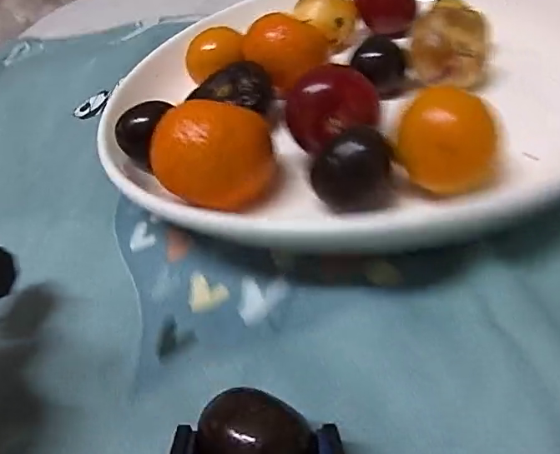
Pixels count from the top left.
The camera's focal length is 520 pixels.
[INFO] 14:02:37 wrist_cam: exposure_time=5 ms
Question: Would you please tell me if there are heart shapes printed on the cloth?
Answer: Yes, there are heart shapes printed on the cloth.

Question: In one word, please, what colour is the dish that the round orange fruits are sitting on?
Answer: White

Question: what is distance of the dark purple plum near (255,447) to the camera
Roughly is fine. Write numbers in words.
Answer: Ten centimetres

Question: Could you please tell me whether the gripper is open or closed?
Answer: The gripper is closed around a dark, rounded object.

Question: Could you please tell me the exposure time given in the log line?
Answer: The exposure time in the log line is 5 ms.

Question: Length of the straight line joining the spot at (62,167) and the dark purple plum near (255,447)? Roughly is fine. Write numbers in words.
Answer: Twenty-three centimetres

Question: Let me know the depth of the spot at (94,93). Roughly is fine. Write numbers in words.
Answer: Thirty-five centimetres

